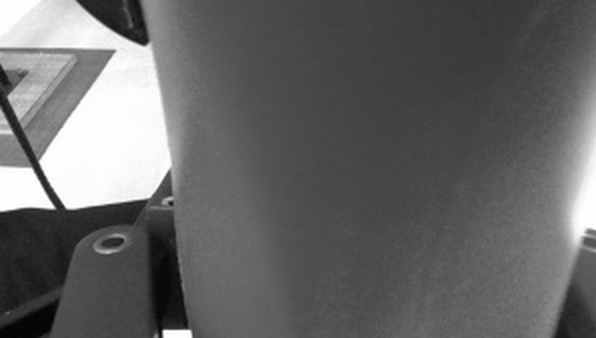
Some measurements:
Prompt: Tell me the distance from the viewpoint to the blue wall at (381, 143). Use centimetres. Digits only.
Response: 4.7

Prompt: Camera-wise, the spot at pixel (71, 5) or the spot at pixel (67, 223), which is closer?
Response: spot at pixel (67, 223)

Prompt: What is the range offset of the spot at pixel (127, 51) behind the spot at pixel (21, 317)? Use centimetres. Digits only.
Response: 167.4

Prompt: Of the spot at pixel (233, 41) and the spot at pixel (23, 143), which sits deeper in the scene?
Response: spot at pixel (23, 143)

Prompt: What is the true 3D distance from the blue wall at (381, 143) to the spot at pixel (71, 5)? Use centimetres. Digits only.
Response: 246.4

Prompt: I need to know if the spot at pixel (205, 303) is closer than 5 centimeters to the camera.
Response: no

